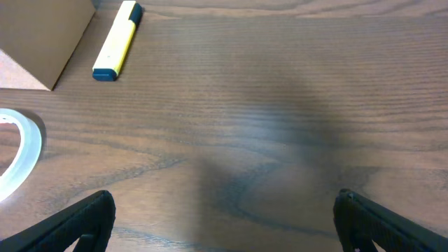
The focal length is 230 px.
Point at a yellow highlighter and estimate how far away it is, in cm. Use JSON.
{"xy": [117, 40], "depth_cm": 25.2}
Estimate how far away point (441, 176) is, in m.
0.17
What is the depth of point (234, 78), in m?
0.23
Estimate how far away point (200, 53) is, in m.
0.25
